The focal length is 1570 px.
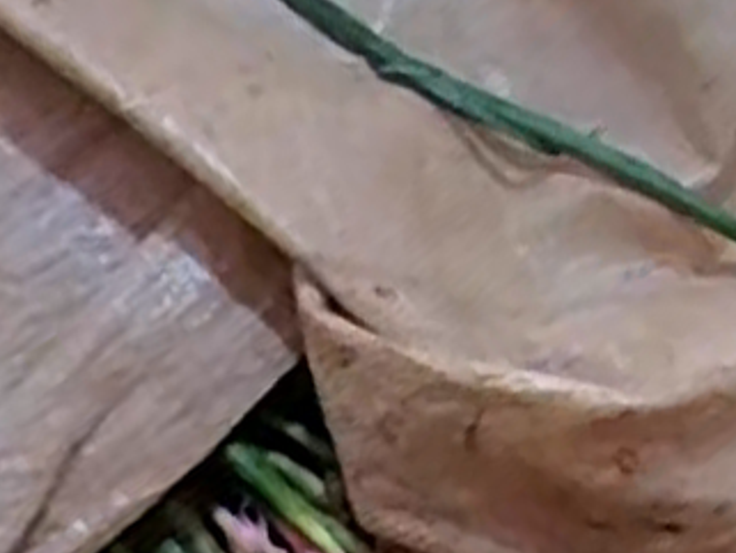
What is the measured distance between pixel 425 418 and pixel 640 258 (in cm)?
10.0

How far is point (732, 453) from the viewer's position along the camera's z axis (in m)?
0.463

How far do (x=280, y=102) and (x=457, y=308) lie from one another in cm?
8.6

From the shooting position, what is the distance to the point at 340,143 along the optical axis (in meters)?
0.495

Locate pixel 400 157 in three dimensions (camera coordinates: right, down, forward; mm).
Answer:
(10, -38, 503)

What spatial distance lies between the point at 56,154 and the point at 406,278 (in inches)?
5.15

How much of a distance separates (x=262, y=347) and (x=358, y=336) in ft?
0.142

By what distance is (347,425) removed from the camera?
0.470m

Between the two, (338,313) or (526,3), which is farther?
(526,3)

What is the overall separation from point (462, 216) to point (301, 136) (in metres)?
0.058

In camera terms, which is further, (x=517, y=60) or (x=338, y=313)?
(x=517, y=60)

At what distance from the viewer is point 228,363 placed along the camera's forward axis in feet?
1.611

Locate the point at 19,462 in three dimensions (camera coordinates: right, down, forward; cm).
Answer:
(-10.4, 5.6, 47.6)

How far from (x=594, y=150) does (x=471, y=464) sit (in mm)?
115

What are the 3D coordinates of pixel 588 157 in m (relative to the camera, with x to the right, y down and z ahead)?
(0.072, -0.039, 0.507)

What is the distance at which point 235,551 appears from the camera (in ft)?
1.623

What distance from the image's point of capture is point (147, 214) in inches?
20.24

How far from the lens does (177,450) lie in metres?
0.485

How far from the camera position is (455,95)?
518 mm

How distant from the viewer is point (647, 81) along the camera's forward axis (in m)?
0.508
